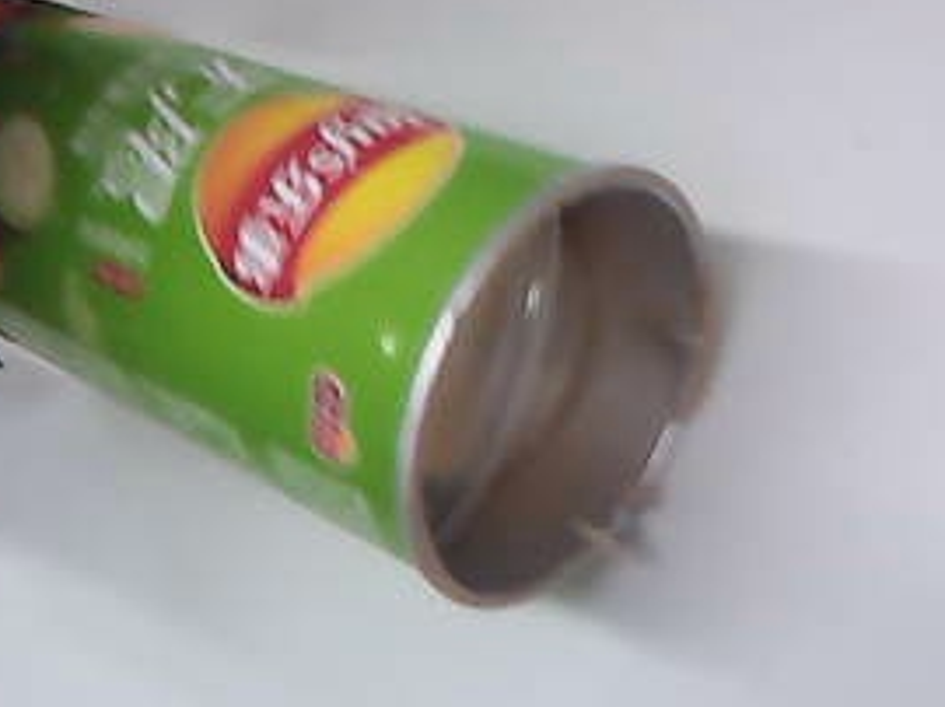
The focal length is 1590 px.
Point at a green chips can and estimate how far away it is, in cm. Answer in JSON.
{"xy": [435, 327], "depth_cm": 21.6}
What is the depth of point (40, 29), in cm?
29.0
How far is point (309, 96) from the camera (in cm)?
25.5
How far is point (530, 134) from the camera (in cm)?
29.6
